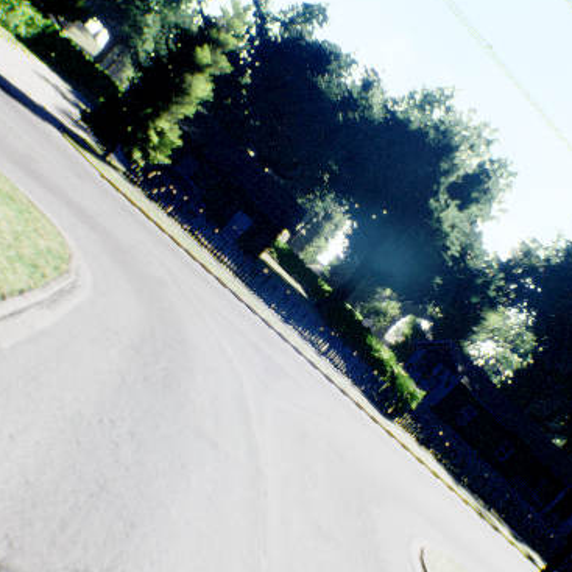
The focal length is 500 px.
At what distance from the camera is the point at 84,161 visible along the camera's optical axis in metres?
19.1

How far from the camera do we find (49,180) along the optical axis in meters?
13.3

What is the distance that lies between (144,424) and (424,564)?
7.30 meters

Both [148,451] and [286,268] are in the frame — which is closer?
[148,451]

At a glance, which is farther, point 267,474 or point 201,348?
point 201,348

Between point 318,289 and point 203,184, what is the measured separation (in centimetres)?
2708

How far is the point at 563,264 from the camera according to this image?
62877mm

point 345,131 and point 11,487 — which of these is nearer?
point 11,487

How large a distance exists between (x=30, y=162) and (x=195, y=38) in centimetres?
1252

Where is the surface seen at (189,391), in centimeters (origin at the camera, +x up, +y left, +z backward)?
(-185, 165, -882)

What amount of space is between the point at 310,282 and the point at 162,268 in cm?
5261

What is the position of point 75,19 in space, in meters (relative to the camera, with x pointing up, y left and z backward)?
(23.20, 18.10, -46.12)

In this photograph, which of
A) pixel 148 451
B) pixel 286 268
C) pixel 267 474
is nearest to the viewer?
pixel 148 451

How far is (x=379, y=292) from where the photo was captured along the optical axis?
76.2 m

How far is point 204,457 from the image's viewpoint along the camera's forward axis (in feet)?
23.9

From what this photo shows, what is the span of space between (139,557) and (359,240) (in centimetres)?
4866

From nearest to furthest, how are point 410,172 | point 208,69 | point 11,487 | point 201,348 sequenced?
point 11,487 → point 201,348 → point 208,69 → point 410,172

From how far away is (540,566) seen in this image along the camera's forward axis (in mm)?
22792

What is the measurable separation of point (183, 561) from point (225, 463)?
8.13 ft

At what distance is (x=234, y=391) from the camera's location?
1055cm

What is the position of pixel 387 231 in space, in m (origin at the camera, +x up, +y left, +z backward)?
(4.78, -9.03, -43.39)

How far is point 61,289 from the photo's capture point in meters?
8.41

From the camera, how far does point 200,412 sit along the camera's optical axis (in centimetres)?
846
